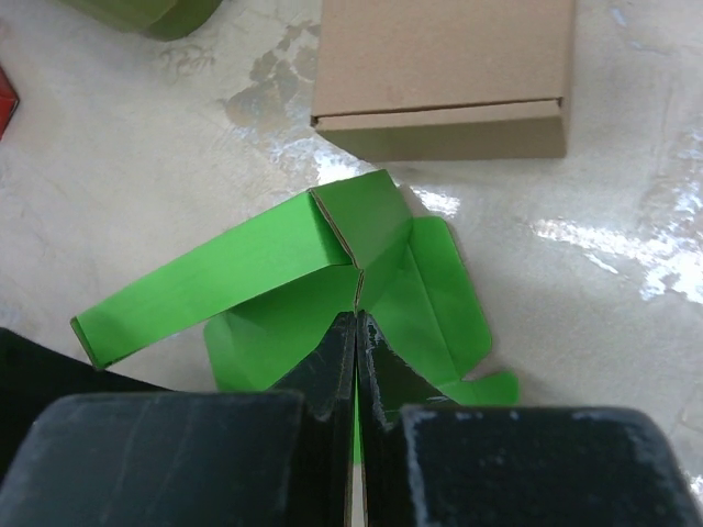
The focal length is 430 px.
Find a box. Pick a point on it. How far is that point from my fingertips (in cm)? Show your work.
Where the fingertips would meet: pixel (356, 322), depth ≈ 14.9 cm
Box: pixel (447, 79), depth ≈ 14.6 cm
Ahead = object depth − fingertip depth = 14.6 − 14.9 = -0.3 cm
Right of the fingertips ≈ 3.1 cm
Down from the fingertips ≈ -8.3 cm
Straight-line distance = √(ahead² + right² + down²) = √((-0.3)² + 3.1² + (-8.3)²) = 8.9 cm
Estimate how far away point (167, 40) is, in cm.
28.4
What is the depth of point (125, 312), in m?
0.167
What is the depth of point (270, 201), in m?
0.241
